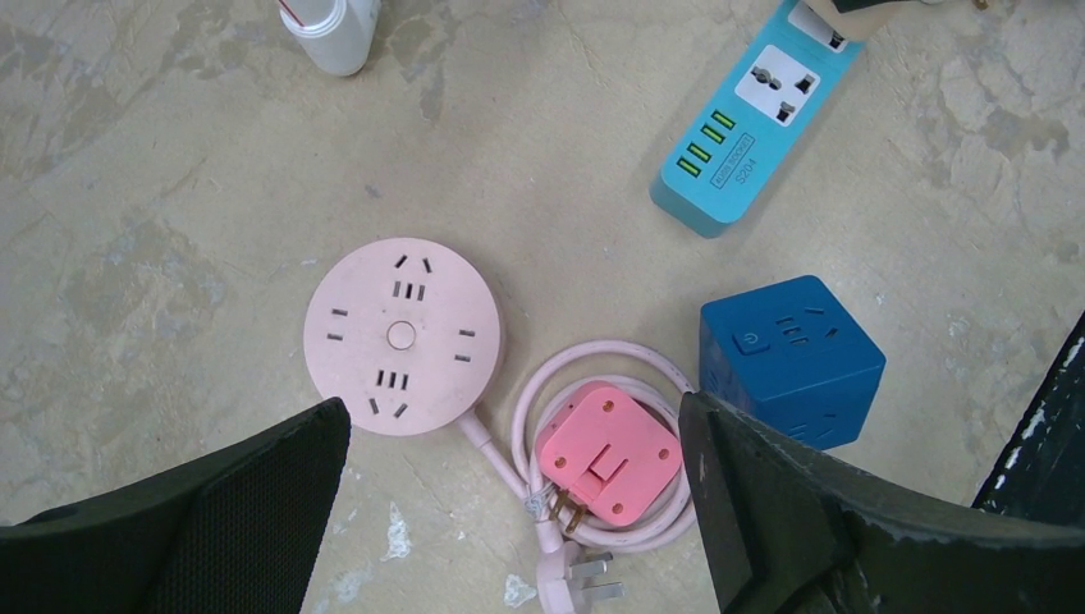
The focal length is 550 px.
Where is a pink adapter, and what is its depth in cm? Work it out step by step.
Location: (610, 456)
Endpoints: (561, 412), (660, 494)
Size in the image = √((660 − 561)² + (494 − 412)²) = 129 px
True size ≈ 6.7 cm
Depth = focal length × true size ÷ size in the image = 550 × 6.7 ÷ 129 = 28.6 cm
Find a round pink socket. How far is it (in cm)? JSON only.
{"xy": [402, 335], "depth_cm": 27.6}
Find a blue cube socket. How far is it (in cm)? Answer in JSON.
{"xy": [791, 360], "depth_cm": 22.7}
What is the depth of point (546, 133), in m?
0.314
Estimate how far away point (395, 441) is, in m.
0.299
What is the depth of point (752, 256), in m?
0.305
